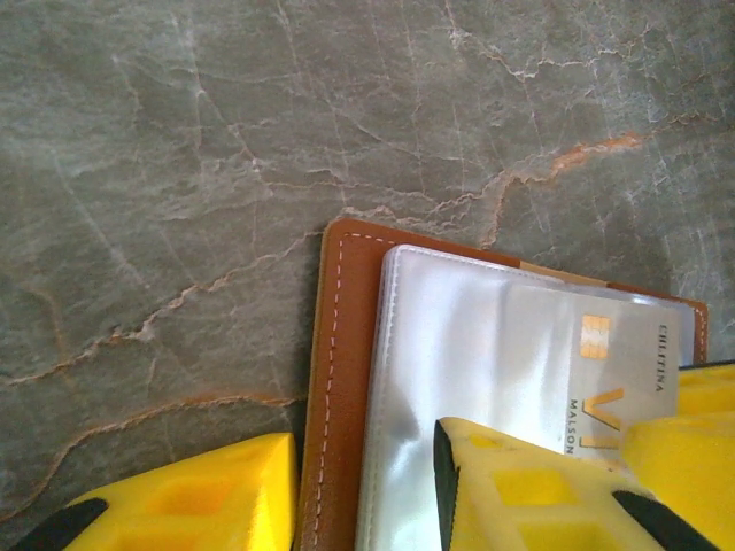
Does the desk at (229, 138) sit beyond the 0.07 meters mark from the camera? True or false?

True

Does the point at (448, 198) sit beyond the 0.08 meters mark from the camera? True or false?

True

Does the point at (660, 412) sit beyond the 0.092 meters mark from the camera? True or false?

True

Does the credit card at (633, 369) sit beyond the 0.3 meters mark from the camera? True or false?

False

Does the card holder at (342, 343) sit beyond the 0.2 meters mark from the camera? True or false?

False

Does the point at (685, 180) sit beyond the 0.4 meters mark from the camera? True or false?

False

